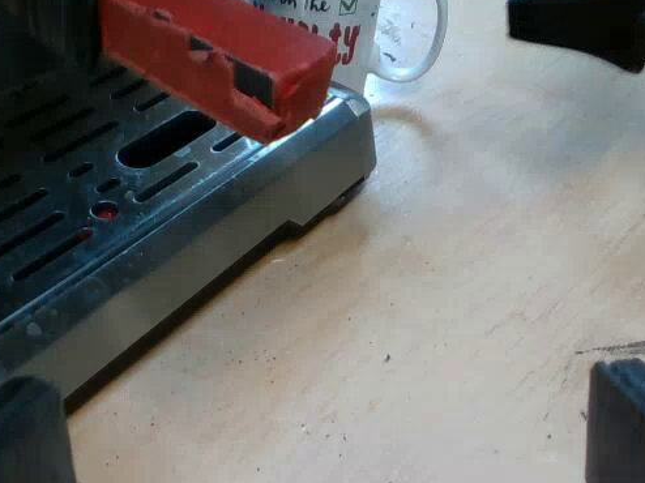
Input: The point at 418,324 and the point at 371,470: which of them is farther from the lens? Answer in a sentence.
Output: The point at 418,324 is farther.
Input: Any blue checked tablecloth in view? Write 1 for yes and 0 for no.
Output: 0
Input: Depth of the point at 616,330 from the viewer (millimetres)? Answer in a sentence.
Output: The depth is 381 millimetres.
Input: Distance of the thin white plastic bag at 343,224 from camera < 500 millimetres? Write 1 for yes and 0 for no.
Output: I don't see the thin white plastic bag anywhere in the frame.
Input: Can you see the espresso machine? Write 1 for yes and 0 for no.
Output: 1
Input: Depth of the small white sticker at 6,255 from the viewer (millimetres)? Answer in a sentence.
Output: I'd need a view that shows the small white sticker, and this one doesn't.
